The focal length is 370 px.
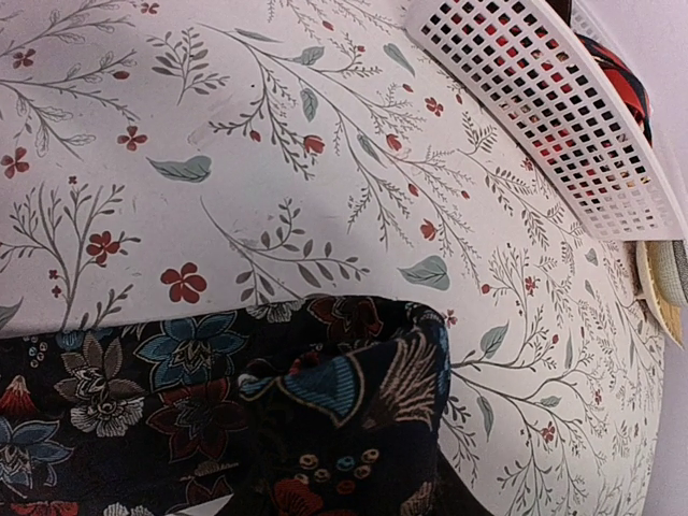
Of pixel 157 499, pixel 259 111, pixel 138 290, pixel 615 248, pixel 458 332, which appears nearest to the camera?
pixel 157 499

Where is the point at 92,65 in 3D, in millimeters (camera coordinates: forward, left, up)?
(132, 122, 92)

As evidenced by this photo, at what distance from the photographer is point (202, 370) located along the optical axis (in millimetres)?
119

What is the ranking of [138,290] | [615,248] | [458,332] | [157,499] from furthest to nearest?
[615,248], [458,332], [138,290], [157,499]

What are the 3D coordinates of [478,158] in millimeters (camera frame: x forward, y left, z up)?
(245, -96, 70)

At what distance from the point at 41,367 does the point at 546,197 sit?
34.9 centimetres

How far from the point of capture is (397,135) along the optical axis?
0.210 meters

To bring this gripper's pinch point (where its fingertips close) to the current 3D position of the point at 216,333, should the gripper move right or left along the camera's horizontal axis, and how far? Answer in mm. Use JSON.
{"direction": "left", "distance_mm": 49}

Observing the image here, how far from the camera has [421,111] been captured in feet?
0.755

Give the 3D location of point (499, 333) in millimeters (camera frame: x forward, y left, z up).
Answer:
(205, -93, -47)

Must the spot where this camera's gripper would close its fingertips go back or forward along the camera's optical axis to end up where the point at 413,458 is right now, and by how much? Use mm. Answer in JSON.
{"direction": "back", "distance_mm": 32}

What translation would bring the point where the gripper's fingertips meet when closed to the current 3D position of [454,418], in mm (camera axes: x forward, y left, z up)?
(79, -55, -33)

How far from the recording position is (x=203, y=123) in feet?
0.502

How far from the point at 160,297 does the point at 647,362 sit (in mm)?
504

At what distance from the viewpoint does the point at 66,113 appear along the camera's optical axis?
12.1 centimetres

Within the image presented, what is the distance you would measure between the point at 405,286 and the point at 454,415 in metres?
0.073

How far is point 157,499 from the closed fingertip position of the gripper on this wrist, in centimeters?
7.4

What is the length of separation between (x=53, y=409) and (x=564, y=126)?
0.326 metres

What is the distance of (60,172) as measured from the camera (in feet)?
0.380

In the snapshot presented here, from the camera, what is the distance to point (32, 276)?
0.334ft

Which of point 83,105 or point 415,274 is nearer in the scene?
point 83,105

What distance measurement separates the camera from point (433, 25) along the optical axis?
0.222m

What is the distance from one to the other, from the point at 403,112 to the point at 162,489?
0.766 ft

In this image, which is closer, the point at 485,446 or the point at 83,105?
the point at 83,105

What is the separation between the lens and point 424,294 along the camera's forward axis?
0.608 ft

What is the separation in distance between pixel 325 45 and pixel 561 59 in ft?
0.503

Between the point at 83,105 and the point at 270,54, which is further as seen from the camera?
the point at 270,54
